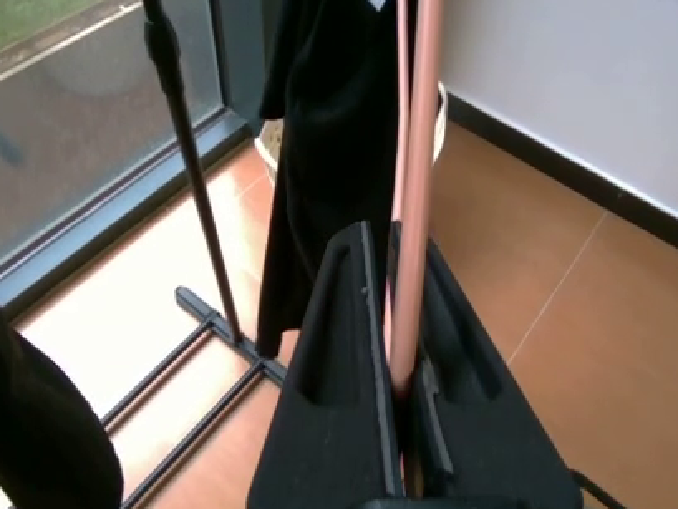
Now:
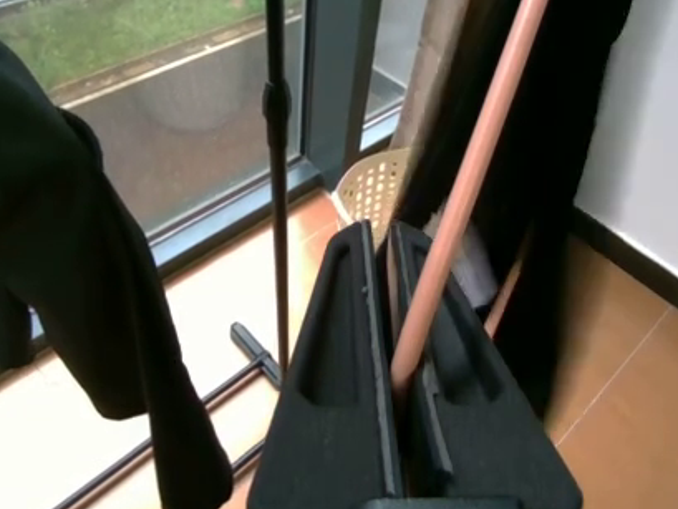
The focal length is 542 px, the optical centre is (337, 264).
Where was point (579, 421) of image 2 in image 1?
[529, 333]
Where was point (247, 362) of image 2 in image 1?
[197, 324]
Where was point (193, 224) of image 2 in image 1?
[120, 193]
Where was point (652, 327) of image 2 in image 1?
[590, 234]
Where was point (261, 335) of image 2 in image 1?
[208, 297]
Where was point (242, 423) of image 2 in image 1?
[201, 386]
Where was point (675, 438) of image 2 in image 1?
[619, 336]
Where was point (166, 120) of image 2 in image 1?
[69, 85]
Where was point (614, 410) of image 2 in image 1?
[560, 318]
